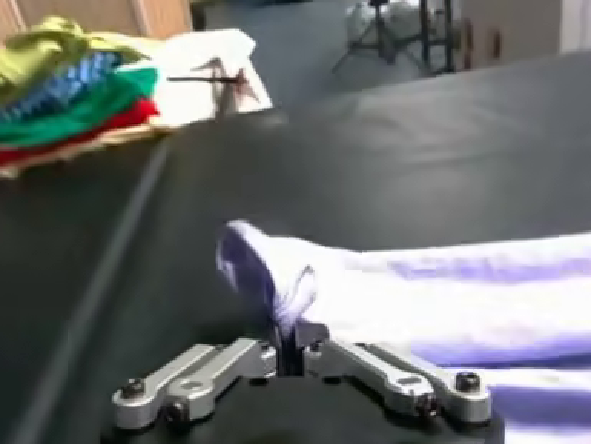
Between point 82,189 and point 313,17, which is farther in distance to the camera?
point 313,17

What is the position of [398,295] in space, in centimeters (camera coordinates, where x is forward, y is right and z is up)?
(28.0, 5.5, -4.0)

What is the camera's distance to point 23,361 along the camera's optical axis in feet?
0.987

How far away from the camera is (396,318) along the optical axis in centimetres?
26.4

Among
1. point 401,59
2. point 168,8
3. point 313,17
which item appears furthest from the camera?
point 313,17

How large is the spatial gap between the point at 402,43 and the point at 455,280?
3.455 m

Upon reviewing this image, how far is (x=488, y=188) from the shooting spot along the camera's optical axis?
14.83 inches

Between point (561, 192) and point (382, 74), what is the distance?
9.512ft

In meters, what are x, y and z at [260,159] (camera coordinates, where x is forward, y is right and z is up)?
(0.486, -0.035, 0.061)

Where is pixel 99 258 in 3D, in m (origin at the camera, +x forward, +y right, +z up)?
(0.386, -0.154, -0.029)

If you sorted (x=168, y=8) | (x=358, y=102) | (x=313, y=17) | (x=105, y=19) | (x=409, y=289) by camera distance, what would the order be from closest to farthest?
(x=409, y=289)
(x=358, y=102)
(x=105, y=19)
(x=168, y=8)
(x=313, y=17)

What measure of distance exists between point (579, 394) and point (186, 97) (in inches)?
24.24

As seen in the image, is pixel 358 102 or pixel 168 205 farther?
pixel 358 102

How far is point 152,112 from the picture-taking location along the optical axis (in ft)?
1.978

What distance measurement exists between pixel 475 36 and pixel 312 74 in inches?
67.54

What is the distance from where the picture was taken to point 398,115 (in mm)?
513

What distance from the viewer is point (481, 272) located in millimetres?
277

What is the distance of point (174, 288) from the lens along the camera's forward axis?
340 mm

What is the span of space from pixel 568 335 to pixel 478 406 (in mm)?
124

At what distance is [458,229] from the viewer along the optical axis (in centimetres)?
34.2

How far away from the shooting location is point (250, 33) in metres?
4.738

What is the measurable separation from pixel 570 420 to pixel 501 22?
5.045 ft
